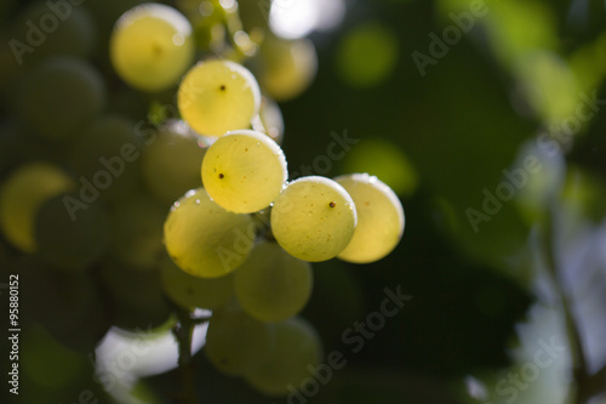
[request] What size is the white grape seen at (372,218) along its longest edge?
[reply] 0.6 inches
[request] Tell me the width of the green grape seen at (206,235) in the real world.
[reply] 0.6 inches
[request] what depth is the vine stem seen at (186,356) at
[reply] 6.8 inches
